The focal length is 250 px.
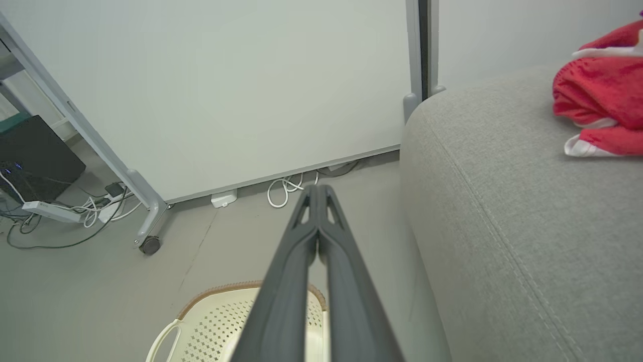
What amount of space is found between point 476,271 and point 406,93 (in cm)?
57.1

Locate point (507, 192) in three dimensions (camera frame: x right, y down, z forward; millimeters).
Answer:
(178, 11, 226)

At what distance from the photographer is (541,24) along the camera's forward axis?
562 millimetres

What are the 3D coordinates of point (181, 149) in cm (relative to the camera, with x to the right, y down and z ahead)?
(-44.0, -10.1, 78.0)

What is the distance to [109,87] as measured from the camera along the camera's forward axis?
653 mm

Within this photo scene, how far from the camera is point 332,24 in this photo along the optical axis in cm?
57.3

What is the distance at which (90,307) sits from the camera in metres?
0.715

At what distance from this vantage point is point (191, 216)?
93.0cm

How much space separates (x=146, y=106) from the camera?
69.0 centimetres

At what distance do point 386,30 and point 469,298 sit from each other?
1.947 feet

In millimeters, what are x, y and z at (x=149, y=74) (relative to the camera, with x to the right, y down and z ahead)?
(-449, -281, 635)

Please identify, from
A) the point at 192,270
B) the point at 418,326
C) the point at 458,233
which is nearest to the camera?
the point at 458,233

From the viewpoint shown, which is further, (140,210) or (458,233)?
(140,210)

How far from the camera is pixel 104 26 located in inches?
22.08

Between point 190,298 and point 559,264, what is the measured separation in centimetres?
75.0

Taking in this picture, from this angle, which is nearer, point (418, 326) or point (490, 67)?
point (418, 326)

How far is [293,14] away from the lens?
1.832 ft

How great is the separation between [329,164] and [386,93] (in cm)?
28.2

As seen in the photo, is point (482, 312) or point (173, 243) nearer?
point (482, 312)

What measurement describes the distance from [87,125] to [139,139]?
15.5 cm

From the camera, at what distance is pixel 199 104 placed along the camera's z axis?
27.15 inches

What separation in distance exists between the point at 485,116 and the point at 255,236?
65.8 centimetres

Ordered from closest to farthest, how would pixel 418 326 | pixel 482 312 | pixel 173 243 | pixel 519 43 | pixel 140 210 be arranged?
1. pixel 482 312
2. pixel 418 326
3. pixel 519 43
4. pixel 173 243
5. pixel 140 210
